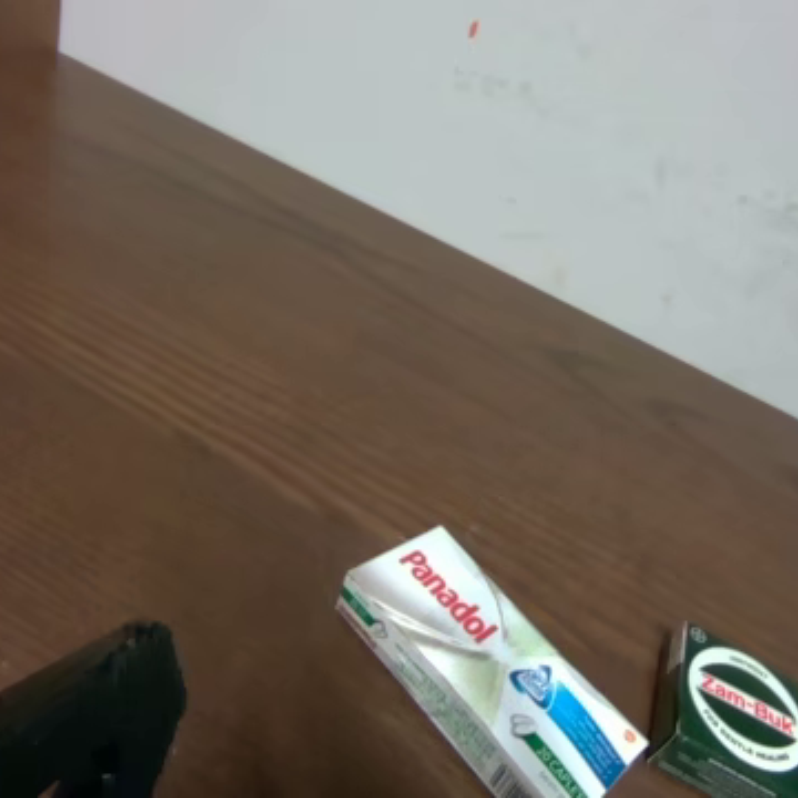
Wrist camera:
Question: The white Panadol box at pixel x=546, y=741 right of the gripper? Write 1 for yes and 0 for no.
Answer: 1

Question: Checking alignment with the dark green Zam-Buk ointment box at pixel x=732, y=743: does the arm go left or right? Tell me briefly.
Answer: Hmm, right.

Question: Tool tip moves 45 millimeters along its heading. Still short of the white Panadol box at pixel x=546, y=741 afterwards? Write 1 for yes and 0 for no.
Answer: 1

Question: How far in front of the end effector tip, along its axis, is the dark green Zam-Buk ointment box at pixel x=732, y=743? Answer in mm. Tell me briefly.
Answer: Something like 122 millimeters.

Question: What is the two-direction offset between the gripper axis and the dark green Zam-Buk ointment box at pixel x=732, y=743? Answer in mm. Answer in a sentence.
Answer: The gripper should go 90 millimeters to the right and 172 millimeters down.

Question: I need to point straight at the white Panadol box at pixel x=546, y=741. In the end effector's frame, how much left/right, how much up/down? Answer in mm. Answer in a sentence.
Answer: The in-plane displacement from the gripper axis to the white Panadol box at pixel x=546, y=741 amounts to 15 millimeters to the right and 140 millimeters down.

